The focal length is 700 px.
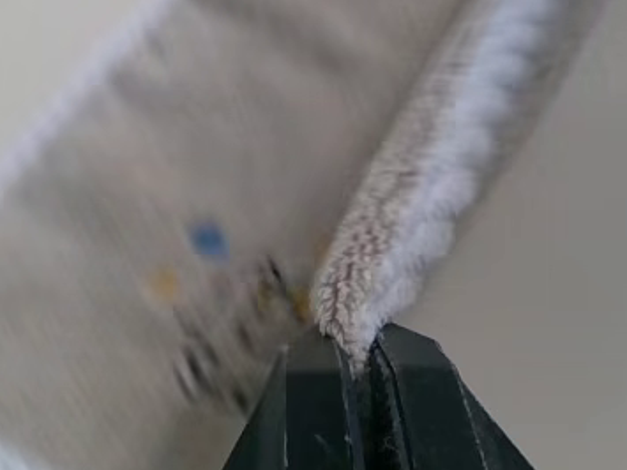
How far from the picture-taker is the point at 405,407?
72 mm

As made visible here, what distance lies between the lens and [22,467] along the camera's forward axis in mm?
154

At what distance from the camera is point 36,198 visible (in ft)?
0.678

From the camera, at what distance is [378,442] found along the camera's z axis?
0.240 ft

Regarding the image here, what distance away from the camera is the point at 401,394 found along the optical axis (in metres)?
0.073

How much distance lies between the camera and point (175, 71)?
23.3 cm

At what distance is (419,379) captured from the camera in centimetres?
7.6

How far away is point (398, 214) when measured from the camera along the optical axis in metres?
0.099

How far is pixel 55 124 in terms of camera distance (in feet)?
0.747
